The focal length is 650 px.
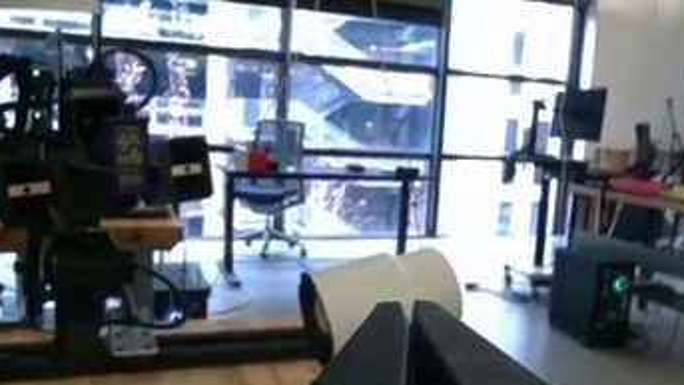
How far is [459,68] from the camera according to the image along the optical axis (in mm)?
4957

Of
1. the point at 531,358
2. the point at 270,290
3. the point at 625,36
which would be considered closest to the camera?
the point at 531,358

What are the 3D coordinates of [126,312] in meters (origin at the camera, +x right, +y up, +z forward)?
(-0.277, -0.155, 0.839)

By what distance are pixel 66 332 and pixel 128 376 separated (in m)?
0.083

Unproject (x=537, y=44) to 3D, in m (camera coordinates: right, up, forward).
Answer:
(1.519, 1.140, 5.080)

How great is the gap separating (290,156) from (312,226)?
56.9 centimetres

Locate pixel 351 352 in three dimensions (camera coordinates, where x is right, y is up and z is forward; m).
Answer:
(0.001, -0.021, 0.084)

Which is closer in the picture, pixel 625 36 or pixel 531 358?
pixel 531 358

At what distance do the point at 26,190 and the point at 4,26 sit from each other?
13.050 ft

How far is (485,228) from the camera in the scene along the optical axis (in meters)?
5.113

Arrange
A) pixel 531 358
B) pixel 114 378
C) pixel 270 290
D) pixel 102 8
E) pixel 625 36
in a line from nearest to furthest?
1. pixel 114 378
2. pixel 531 358
3. pixel 270 290
4. pixel 102 8
5. pixel 625 36

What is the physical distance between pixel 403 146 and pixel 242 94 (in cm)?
124.7

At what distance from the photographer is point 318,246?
459.0 cm

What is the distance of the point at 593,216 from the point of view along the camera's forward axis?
151.70 inches

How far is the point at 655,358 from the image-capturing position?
315.9 centimetres

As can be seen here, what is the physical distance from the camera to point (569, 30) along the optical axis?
512.3 cm

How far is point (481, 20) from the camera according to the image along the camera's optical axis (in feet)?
16.283

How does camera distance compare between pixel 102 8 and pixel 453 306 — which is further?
pixel 102 8

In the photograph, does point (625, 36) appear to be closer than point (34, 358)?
No

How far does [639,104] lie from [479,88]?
116.0 centimetres

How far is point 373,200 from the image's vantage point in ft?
15.582

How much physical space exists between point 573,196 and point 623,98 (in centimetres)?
135.1

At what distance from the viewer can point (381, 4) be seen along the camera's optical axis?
15.758ft
